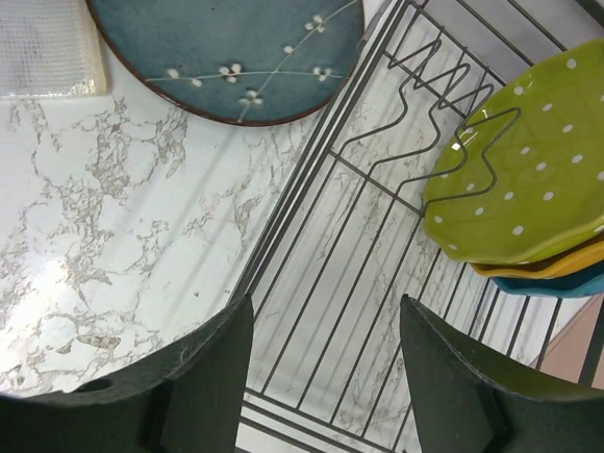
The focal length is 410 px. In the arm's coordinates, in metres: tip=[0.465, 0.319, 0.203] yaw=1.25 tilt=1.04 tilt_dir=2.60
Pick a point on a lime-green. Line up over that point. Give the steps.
Lime-green: pixel (562, 156)
Where the gripper would land: (245, 307)
Error right in the image ≈ 0.199 m
Error up in the image ≈ 0.105 m
Image right, in the arm's axes = (cos(yaw), sin(yaw)) = (cos(1.25), sin(1.25)) = (0.315, 0.949)
Image up, in the arm's axes = (-sin(yaw), cos(yaw)) = (-0.949, 0.315)
Move = error right × image right + error up × image up = 0.199 × (0.315, 0.949) + 0.105 × (-0.949, 0.315) = (-0.037, 0.222) m
New position = tip + move = (0.465, 0.319) + (-0.037, 0.222) = (0.428, 0.541) m
Distance to move = √((-0.037)² + 0.222²) = 0.225 m
Already lined up (within 0.02 m)? 0.225 ≥ 0.02, so no
